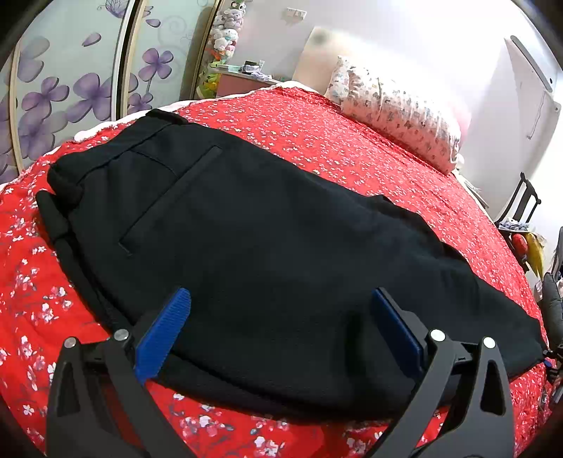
Under 0.5 m from the camera, the floral pillow at (398, 116)? (yes/no)
Answer: No.
Depth reading at the black pants at (267, 247) (metres)? A rough figure will do. Just the number.
Answer: 0.14
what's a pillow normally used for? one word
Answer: Sleeping
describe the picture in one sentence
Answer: A dark garment is spread across a bed with a red floral cover, with a pillow at the far end, sliding-style floral panels at the left, and black gripper fingers in the foreground.
